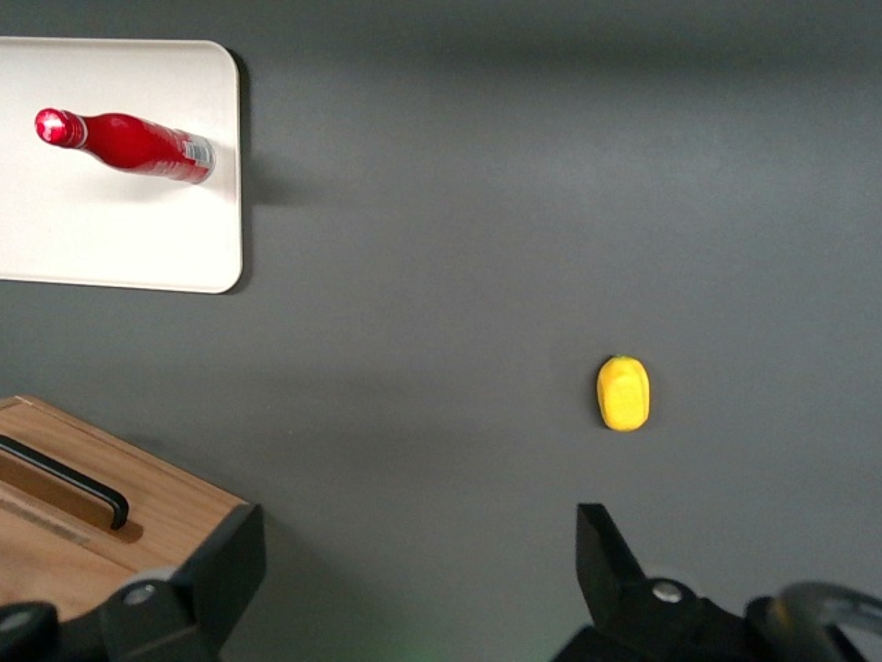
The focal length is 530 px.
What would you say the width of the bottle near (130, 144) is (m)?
0.047 metres
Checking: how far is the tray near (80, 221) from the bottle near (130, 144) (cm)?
21.8 centimetres
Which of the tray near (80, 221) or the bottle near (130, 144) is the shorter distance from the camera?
the bottle
